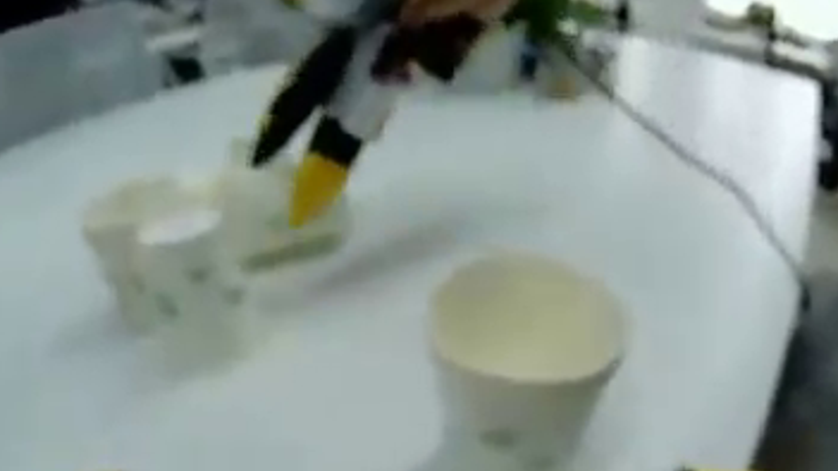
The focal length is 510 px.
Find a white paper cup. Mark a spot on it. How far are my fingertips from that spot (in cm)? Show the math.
Where the fingertips would meet: pixel (383, 459), depth ~ 12.4 cm
White paper cup: pixel (524, 326), depth ~ 17.7 cm
Forward = object depth - fingertip depth = 17.7 - 12.4 = 5.3 cm
Right of the fingertips ~ 4.9 cm
Down from the fingertips ~ -2.8 cm
Distance = sqrt(forward**2 + right**2 + down**2) = sqrt(5.3**2 + 4.9**2 + (-2.8)**2) = 7.7 cm
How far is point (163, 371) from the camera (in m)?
0.282
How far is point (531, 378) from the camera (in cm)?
14.7
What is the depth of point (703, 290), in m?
0.321
